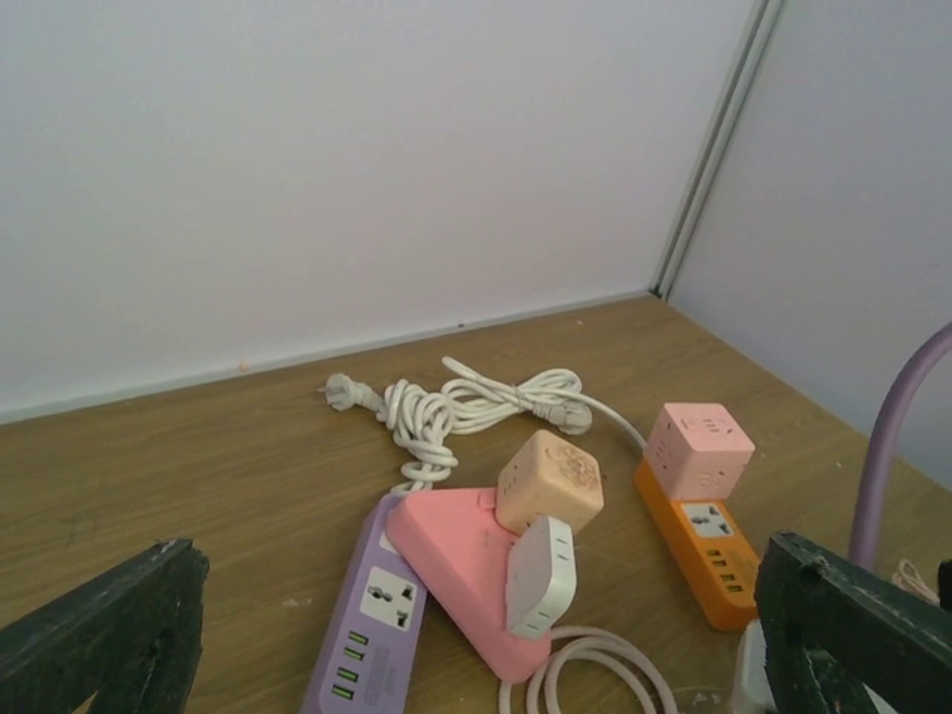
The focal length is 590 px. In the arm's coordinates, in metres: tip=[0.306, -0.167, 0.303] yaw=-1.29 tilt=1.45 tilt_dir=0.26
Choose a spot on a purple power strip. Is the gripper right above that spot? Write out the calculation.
Purple power strip: pixel (365, 661)
Going straight down, the gripper lands: below the picture
Gap right in the picture: about -0.020 m
Gap up in the picture: about 0.124 m
Picture right, in the arm's axes = (cos(yaw), sin(yaw)) = (cos(-1.29), sin(-1.29)) = (0.277, -0.961)
Picture up, in the arm's axes = (-sin(yaw), cos(yaw)) = (0.961, 0.277)
Move = gap right * picture right + gap up * picture up = -0.020 * (0.277, -0.961) + 0.124 * (0.961, 0.277) = (0.114, 0.054) m
Goal = tip + move = (0.306, -0.167) + (0.114, 0.054) = (0.420, -0.113) m
Length of the move = sqrt(0.114^2 + 0.054^2) = 0.126 m
Lined up (within 0.02 m)? 0.126 >= 0.02, so no
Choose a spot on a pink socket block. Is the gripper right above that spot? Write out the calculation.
Pink socket block: pixel (699, 449)
Going straight down, the gripper lands: below the picture
Gap right in the picture: about 0.212 m
Gap up in the picture: about 0.284 m
Picture right, in the arm's axes = (cos(yaw), sin(yaw)) = (cos(-1.29), sin(-1.29)) = (0.277, -0.961)
Picture up, in the arm's axes = (-sin(yaw), cos(yaw)) = (0.961, 0.277)
Move = gap right * picture right + gap up * picture up = 0.212 * (0.277, -0.961) + 0.284 * (0.961, 0.277) = (0.332, -0.125) m
Goal = tip + move = (0.306, -0.167) + (0.332, -0.125) = (0.638, -0.292) m
Length of the move = sqrt(0.332^2 + (-0.125)^2) = 0.355 m
Lined up (within 0.02 m)? 0.355 >= 0.02, so no
